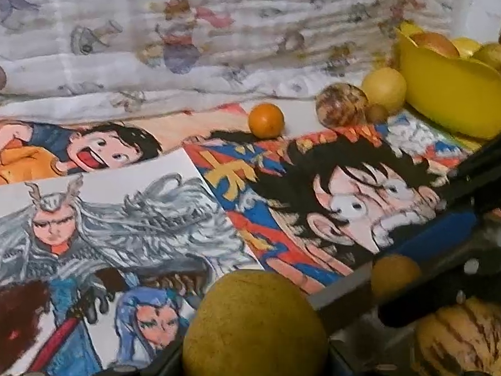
Prompt: If the tan fruit at pixel x=255, y=345 slid steadily rightward across the picture while the lemon at pixel x=382, y=86 stayed put, would their side-to-side gap shrink at first?
Response: yes

Prompt: Is the list [the tan fruit at pixel x=255, y=345, the lemon at pixel x=382, y=86] already sorted by image x from largest to smallest, with x growing rightward?
Response: no

Prompt: Would the camera flash's light be weaker by the time it reached the lemon at pixel x=382, y=86 than at the tan fruit at pixel x=255, y=345?
Response: yes

Prompt: Suppose a lens blur is added that grows stronger with distance from the camera. Which of the tan fruit at pixel x=255, y=345 or the lemon at pixel x=382, y=86 would be less blurred?
Response: the tan fruit

Prompt: After mirroring the image top-to-bottom, which would appear higher, the tan fruit at pixel x=255, y=345 or the lemon at pixel x=382, y=86?
Response: the tan fruit

